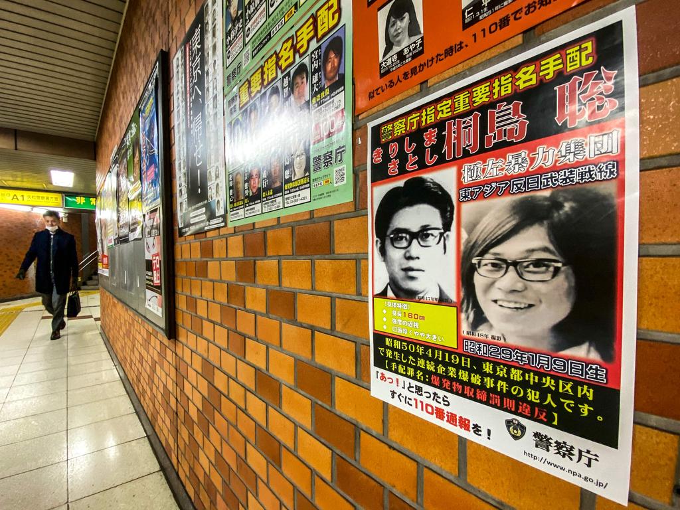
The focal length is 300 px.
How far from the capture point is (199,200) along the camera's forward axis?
140 cm

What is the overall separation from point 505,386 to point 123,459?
2701 mm

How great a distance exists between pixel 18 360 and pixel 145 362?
298cm

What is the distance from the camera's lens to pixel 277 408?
939mm

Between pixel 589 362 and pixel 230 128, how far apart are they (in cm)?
120

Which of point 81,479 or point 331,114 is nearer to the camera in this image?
point 331,114

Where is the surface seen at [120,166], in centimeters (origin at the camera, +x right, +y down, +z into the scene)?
(-227, -92, 310)

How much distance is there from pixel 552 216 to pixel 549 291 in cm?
9

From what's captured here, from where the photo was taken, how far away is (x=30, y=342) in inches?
183

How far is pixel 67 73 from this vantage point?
3740 millimetres

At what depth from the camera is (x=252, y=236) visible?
1026 millimetres

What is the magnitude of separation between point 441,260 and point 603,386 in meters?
0.25

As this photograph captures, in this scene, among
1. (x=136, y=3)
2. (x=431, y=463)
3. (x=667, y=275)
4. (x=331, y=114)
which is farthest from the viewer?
(x=136, y=3)

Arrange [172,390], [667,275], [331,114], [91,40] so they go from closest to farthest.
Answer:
1. [667,275]
2. [331,114]
3. [172,390]
4. [91,40]

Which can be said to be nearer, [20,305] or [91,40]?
[91,40]

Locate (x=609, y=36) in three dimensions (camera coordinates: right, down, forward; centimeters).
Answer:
(31, -25, 34)

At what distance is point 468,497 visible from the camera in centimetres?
48

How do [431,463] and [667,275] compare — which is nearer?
[667,275]

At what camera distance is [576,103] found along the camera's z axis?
0.36 metres

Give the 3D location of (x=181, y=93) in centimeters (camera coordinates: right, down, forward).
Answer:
(-84, -86, 159)

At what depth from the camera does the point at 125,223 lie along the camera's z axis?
9.39ft

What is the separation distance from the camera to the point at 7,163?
6836 mm

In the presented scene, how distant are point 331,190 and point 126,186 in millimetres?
2945
